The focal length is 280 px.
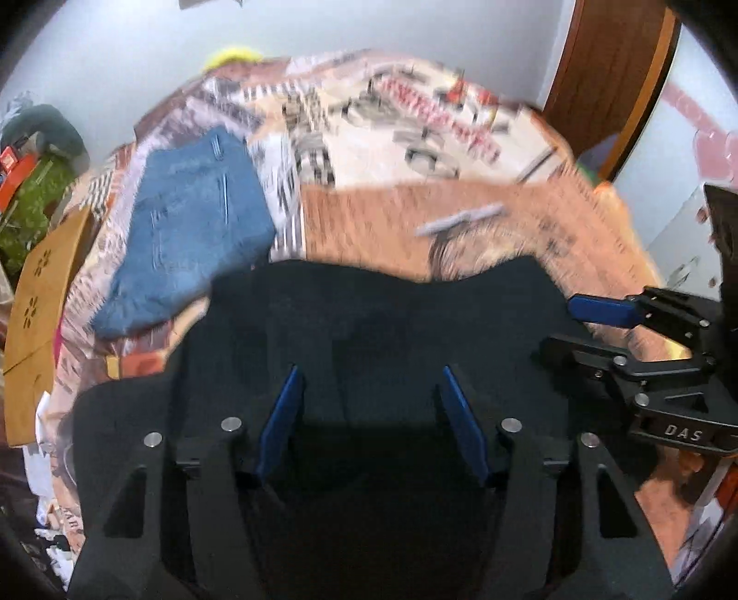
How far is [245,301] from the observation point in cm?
15.8

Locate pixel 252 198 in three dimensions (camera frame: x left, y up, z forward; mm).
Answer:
(127, 107, 273)

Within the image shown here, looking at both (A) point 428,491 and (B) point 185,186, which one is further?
(B) point 185,186

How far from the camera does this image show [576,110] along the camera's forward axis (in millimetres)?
1269

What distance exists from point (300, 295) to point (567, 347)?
14.8 centimetres

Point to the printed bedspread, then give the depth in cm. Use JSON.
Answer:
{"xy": [415, 217], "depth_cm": 26.6}

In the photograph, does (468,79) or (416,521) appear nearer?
(416,521)

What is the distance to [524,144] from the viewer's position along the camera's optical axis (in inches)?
13.18

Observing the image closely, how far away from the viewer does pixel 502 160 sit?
1.100ft

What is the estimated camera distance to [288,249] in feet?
0.734

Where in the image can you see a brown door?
(609, 79)

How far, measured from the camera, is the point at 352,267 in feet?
0.571

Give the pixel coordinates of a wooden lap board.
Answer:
[42,286]

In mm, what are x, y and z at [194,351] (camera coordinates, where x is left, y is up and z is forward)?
(119, -36, 162)

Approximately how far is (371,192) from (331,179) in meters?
0.042

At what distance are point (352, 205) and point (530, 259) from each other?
16.9 centimetres

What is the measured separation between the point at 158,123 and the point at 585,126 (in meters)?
2.289

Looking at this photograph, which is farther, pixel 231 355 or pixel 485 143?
pixel 485 143

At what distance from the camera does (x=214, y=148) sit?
1.073ft

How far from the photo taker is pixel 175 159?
0.317m
